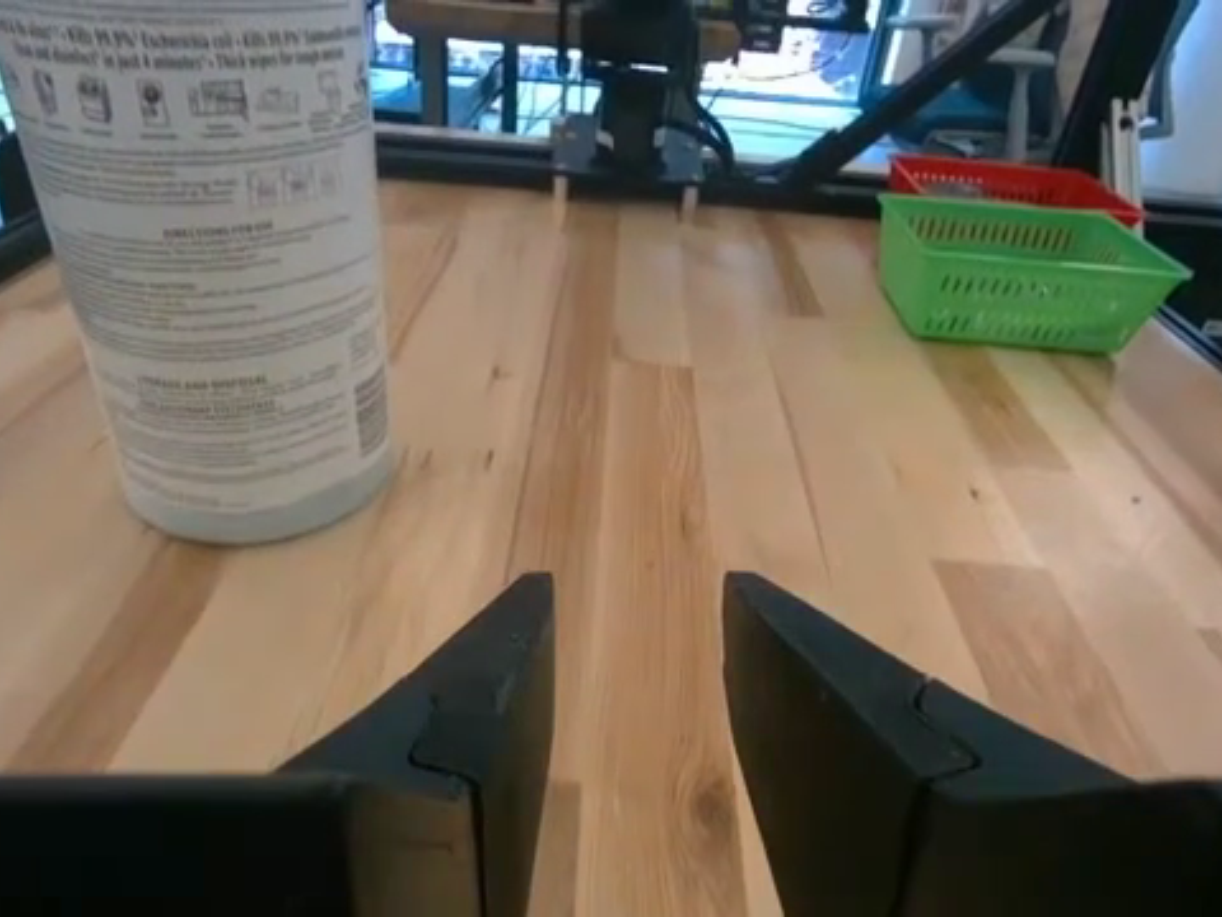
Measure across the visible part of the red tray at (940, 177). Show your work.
Actual span ≈ 16.2 cm
Opposite edges: (891, 168), (1127, 201)
Apparent span = √((1127 − 891)² + (201 − 168)²) = 238 px
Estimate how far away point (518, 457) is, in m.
0.366
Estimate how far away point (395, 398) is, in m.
0.399
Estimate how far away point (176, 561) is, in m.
0.296
